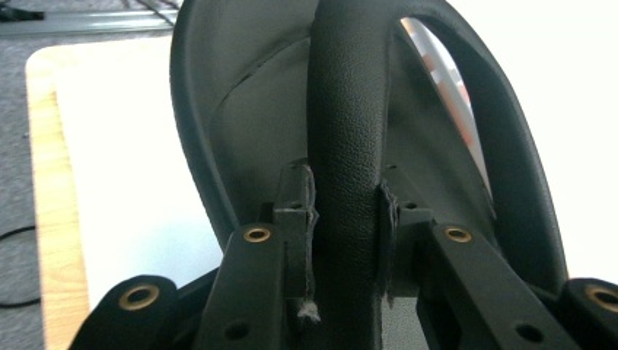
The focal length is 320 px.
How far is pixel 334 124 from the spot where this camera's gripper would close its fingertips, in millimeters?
33

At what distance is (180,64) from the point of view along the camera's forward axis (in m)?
0.125

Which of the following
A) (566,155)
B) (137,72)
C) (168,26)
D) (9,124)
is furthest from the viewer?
(168,26)

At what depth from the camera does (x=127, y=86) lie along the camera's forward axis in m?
0.328

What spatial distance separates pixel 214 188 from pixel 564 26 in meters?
0.648

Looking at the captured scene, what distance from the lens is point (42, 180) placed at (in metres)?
0.295

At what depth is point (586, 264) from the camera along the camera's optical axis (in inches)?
13.95

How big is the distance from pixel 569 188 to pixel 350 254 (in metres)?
0.434

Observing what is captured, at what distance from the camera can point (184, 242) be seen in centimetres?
28.5

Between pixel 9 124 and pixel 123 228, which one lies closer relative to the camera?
pixel 123 228

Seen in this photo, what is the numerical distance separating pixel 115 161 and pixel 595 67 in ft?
2.209

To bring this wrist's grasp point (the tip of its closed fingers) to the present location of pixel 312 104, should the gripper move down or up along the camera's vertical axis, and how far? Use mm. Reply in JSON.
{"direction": "up", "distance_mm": 28}

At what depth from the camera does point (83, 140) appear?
0.983 ft

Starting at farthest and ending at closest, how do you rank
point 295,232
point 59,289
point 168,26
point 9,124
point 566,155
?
point 168,26, point 9,124, point 566,155, point 59,289, point 295,232

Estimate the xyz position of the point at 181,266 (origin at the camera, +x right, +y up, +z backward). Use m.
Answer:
(-0.112, -0.080, -0.277)

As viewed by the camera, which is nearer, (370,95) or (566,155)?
(370,95)

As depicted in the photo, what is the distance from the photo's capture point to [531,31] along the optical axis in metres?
0.490

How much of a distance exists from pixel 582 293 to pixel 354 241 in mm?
48

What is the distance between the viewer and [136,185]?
294 mm

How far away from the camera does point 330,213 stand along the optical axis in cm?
8.9

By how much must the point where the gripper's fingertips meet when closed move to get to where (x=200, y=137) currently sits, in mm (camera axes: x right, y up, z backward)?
(-50, 21, -3)

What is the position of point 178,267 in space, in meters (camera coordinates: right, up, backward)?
(-0.114, -0.081, -0.276)

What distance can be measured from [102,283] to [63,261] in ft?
0.154

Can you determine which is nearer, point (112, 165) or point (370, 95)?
point (370, 95)

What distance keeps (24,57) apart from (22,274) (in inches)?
26.05

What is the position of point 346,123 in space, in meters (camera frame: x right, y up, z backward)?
(0.010, 0.015, -0.089)

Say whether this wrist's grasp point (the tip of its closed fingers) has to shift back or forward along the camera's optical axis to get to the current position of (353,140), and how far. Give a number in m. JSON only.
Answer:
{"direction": "back", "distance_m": 0.025}
